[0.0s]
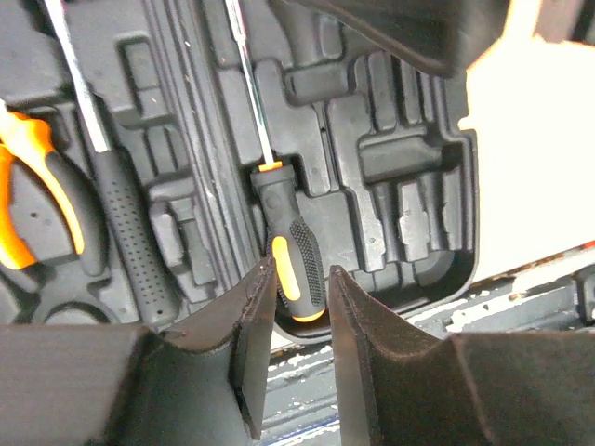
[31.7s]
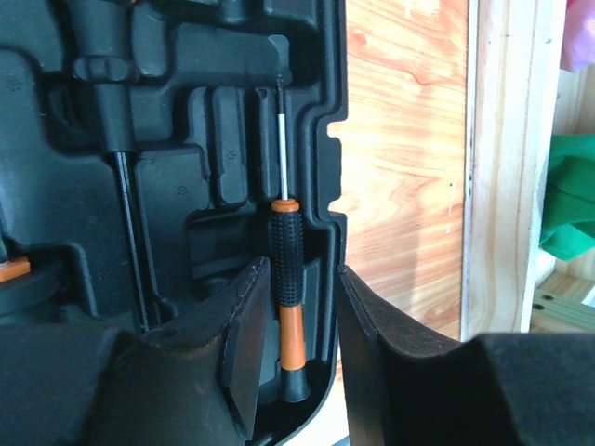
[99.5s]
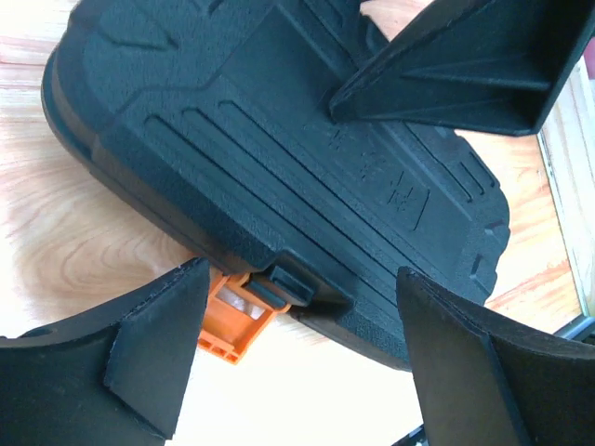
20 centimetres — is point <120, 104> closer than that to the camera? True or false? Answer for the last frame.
True.
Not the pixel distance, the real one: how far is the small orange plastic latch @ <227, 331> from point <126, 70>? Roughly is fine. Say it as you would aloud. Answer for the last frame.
Twelve centimetres.
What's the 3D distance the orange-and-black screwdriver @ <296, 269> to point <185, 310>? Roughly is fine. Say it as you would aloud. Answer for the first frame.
Eight centimetres.
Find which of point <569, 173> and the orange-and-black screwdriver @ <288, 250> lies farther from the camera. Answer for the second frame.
Point <569, 173>.
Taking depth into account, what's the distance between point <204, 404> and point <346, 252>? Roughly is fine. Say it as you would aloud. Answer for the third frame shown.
Eleven centimetres.
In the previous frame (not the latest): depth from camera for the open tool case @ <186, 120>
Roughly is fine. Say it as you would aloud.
Twelve centimetres.
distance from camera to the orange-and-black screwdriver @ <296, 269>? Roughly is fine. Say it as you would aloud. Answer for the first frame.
Twenty-one centimetres.
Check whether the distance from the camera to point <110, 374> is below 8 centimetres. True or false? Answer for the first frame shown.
True.
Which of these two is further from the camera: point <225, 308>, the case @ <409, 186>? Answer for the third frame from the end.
The case @ <409, 186>.
